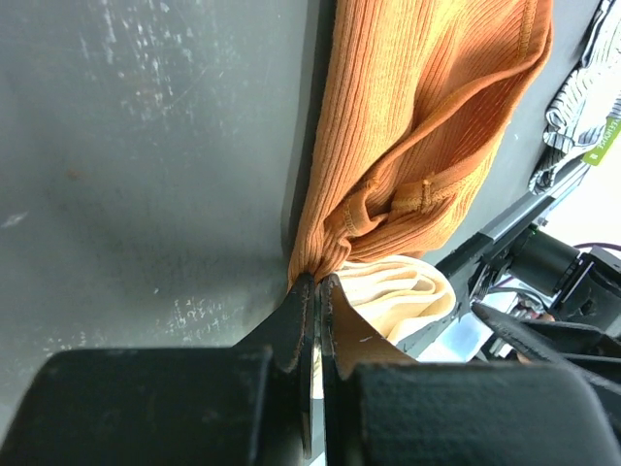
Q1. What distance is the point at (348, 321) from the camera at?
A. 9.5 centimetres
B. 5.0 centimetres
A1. A. 9.5 centimetres

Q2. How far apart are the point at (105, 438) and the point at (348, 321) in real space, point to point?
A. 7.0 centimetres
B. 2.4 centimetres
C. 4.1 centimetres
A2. A. 7.0 centimetres

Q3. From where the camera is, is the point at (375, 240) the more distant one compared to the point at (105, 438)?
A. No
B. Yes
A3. B. Yes

